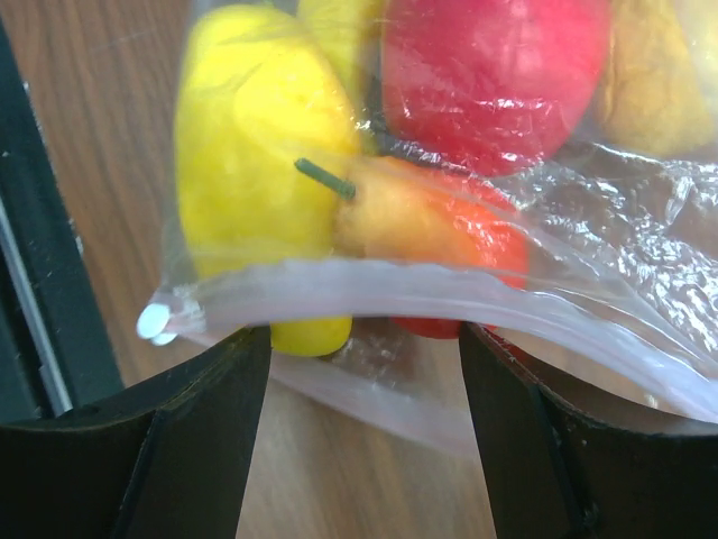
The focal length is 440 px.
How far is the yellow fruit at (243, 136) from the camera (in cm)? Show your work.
Physical span ≈ 6.0 cm
Endpoints: (175, 148), (353, 119)
Apparent span = √((353 − 175)² + (148 − 119)²) = 180 px
Distance = focal length × physical span ÷ apparent span = 440 × 6.0 ÷ 180 = 14.7 cm
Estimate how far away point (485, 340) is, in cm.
12.2
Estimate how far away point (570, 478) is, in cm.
7.0
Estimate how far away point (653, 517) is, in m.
0.055
